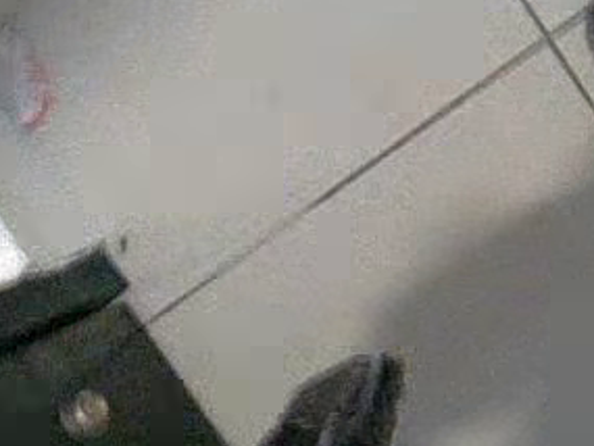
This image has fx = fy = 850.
point x=386, y=440 vs point x=28, y=332, which is further away
Answer:
point x=28, y=332
how far is point x=5, y=374 from point x=411, y=244 in real life
Use inches. Number only.
Answer:
11.4
Find the distance between point x=5, y=374 and the camera. Use inches. Number only.
Answer:
22.5
Find the depth of point x=180, y=255. Use inches. Number only.
Answer:
27.3
Find the depth of point x=522, y=240. Use inches. Number only.
Answer:
23.8
Camera-to-point x=411, y=244 range? Use inches. Number only.
Answer:
24.9
Along the viewing direction, how far away is point x=155, y=217? Use inches. Number only.
Answer:
27.6
Based on this photo, what's the distance between point x=28, y=332 and point x=180, y=255? Use inches. Number only.
Answer:
5.4
